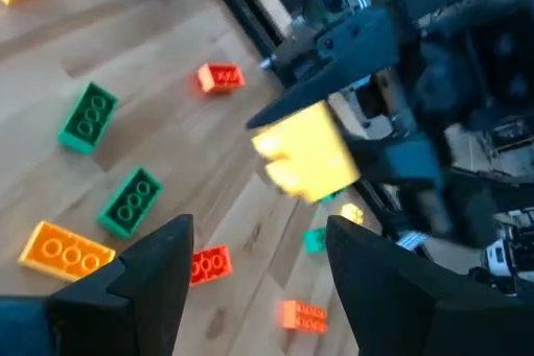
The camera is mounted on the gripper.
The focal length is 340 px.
Query: From the camera's view, is it untrue that the orange-red block near (210, 263) is not to the left of the green block near (122, 215)?
Result: No.
Query: To switch this shot from landscape to portrait, suppose you rotate it a quarter turn to the right, clockwise. Would the orange-yellow block near (62, 254) then sit above or below the orange-red block near (210, 263)?
Result: Above.
Query: Is it true that the green block near (122, 215) is anywhere but the right half of the image?
Result: Yes.
Query: Would the test x > width / 2 evaluate to true for the orange-yellow block near (62, 254)?
Result: No.
